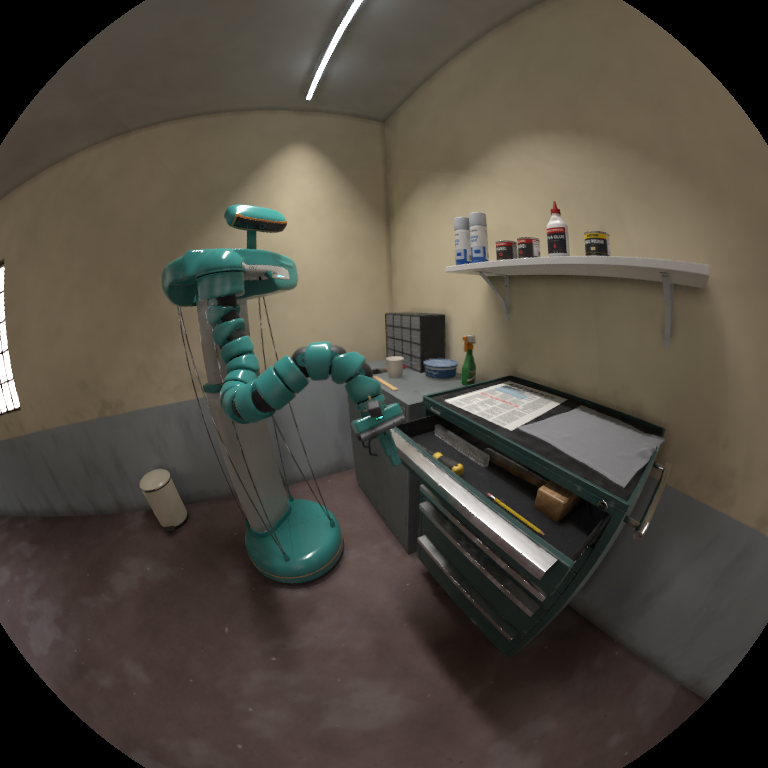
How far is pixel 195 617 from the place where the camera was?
0.747m

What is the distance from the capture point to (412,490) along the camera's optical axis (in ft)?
3.724

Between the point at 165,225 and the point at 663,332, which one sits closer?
the point at 663,332

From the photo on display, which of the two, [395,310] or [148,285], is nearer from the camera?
[148,285]

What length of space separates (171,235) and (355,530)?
2.133 meters

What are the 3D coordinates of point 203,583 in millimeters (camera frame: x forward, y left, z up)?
(961, 976, -1079)

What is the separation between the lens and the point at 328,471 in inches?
79.55

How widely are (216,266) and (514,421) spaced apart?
93.5 centimetres

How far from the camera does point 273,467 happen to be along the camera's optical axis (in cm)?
123.7

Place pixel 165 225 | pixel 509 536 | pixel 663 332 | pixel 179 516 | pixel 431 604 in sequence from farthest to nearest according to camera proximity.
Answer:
1. pixel 179 516
2. pixel 165 225
3. pixel 431 604
4. pixel 663 332
5. pixel 509 536

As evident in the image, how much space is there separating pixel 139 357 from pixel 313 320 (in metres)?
1.198

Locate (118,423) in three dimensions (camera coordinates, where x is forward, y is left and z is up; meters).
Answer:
(1.204, 1.794, -0.267)

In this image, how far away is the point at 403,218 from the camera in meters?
1.559

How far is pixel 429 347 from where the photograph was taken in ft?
4.569

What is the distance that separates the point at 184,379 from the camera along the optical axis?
139.4cm

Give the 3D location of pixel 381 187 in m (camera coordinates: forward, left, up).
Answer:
(1.616, 0.018, 1.420)

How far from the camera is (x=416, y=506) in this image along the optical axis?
1.178m

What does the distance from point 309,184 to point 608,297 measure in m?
1.766

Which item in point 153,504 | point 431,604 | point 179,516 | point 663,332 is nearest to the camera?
point 663,332

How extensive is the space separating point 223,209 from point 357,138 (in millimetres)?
1090

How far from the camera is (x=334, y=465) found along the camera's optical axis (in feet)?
6.663

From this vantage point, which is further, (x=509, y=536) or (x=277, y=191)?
(x=277, y=191)

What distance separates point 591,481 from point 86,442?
8.658 ft
